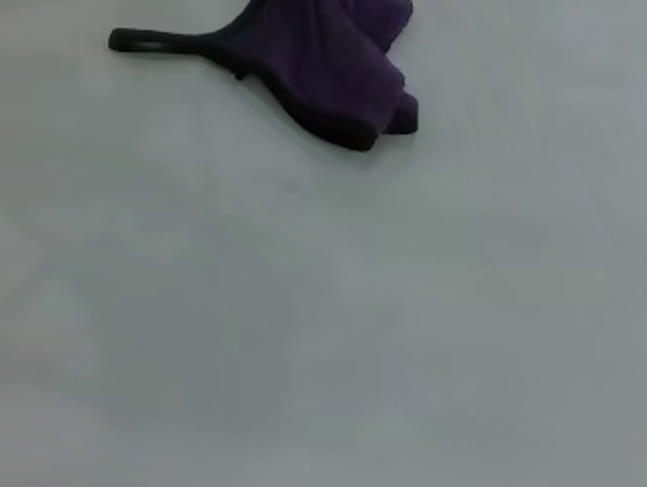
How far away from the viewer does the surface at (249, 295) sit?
20.9 in
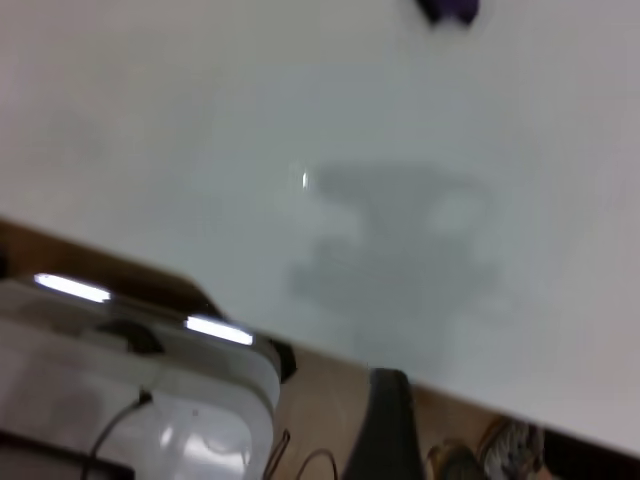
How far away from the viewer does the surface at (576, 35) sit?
19.0 in
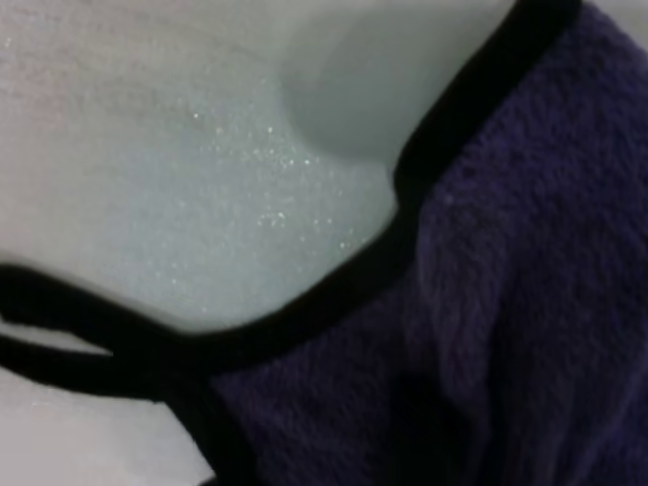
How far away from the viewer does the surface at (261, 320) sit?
5.1 in
